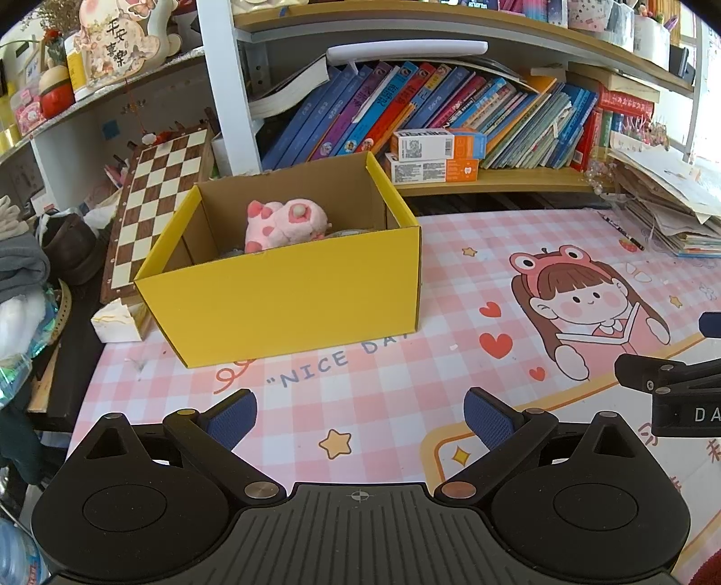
<question>Does pixel (326, 74) appear deeper in the image than pixel (304, 443)? Return a boolean.</question>
<answer>true</answer>
<question>What's the distance between pixel (304, 443) and pixel (449, 273)? Answer in cm. Round it.</question>
<answer>26 centimeters</answer>
<question>Which sits in front relative to the camera, pixel (400, 437) or pixel (566, 240)?</question>
<answer>pixel (400, 437)</answer>
